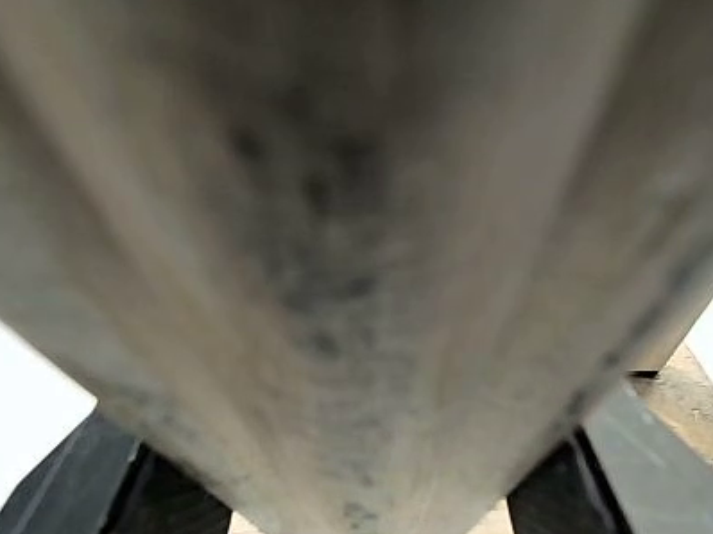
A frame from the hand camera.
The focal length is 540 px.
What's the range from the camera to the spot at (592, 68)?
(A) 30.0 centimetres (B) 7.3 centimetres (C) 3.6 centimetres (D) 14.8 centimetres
C
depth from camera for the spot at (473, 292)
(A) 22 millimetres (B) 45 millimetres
B
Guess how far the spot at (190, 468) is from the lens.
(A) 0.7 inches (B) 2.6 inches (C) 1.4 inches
B
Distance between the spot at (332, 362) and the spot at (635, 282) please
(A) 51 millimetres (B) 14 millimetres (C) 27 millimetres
C
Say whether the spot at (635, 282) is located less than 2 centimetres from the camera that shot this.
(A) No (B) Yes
A
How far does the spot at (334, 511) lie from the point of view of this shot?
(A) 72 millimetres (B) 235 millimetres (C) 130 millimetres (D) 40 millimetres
A
